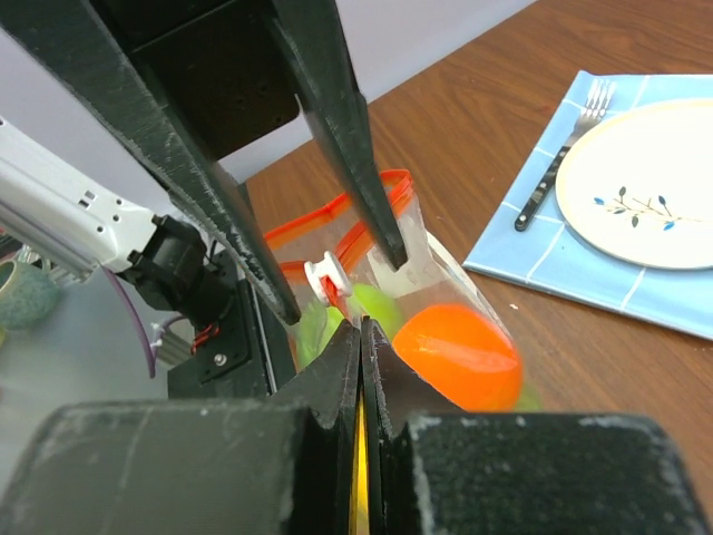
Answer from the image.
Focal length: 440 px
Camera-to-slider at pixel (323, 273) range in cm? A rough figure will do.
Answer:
13 cm
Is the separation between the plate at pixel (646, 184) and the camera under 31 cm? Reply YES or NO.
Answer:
NO
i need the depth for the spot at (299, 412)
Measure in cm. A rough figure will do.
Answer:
4 cm
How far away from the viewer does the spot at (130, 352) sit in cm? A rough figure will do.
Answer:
59 cm
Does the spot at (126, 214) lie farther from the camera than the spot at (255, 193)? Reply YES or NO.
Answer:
NO
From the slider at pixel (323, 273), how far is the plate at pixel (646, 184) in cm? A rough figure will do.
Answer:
41 cm
